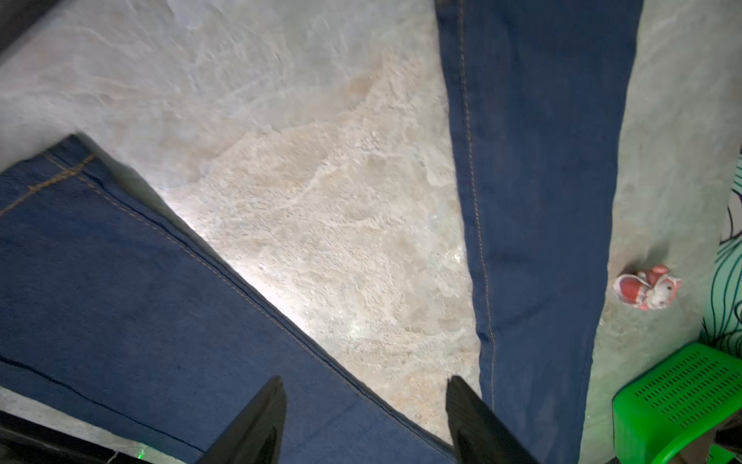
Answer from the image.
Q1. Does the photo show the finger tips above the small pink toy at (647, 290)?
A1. No.

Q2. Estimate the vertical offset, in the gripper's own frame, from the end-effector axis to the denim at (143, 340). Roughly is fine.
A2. In the gripper frame, the vertical correction needed to align with the denim at (143, 340) is 7 cm down.

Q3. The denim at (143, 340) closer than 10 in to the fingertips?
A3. yes

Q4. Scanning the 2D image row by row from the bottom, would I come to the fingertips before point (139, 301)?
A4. Yes.

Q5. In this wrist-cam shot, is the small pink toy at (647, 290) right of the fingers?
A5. yes

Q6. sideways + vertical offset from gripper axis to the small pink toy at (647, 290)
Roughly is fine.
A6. The gripper should go 35 cm right and 11 cm down.

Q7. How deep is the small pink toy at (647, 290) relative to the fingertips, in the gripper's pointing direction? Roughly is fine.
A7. The small pink toy at (647, 290): 19 cm.

